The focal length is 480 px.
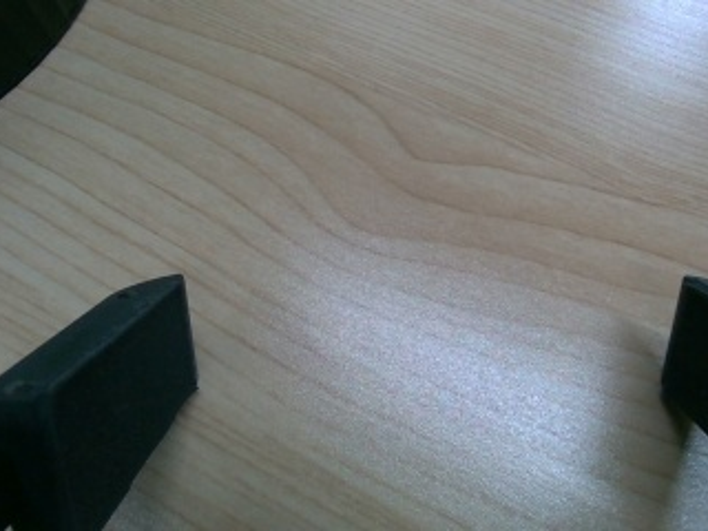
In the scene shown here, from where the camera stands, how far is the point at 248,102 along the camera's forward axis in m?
0.13

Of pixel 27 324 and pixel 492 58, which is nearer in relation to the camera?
pixel 27 324

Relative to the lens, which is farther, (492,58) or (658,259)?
(492,58)

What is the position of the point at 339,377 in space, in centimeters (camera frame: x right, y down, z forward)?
(-0.3, 2.3, 10.1)

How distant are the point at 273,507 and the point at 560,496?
0.179 ft

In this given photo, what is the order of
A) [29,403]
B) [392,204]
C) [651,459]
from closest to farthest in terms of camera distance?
1. [29,403]
2. [651,459]
3. [392,204]

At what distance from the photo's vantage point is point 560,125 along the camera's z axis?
0.12 m

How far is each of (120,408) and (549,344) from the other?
0.08m

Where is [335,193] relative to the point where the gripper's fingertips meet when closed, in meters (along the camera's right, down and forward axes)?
(-0.020, -0.024, 0.008)

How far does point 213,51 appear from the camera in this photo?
0.14m

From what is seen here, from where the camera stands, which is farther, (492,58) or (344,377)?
(492,58)

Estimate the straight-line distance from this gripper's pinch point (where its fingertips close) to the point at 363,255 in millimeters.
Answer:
16

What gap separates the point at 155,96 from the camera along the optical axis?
0.446 feet

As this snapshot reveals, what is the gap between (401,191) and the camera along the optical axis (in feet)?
0.39

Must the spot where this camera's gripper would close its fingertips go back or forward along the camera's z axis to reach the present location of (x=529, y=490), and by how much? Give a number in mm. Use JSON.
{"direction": "back", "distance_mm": 22}

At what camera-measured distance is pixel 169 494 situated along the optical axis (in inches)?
3.67

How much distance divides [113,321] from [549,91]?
120 mm

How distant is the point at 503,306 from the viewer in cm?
10.5

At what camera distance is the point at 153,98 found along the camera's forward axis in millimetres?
136

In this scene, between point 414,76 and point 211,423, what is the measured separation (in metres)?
0.10

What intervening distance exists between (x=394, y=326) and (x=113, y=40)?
0.12 meters

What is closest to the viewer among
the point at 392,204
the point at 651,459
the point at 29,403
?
the point at 29,403

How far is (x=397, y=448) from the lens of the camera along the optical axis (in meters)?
0.09

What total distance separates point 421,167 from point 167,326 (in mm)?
73

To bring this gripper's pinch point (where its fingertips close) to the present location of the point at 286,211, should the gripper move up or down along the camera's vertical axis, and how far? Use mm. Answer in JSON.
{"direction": "up", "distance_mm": 20}

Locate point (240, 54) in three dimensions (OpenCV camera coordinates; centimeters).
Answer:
(-3.3, -6.1, 14.1)

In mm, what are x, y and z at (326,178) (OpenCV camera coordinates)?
(-7, -22, 122)
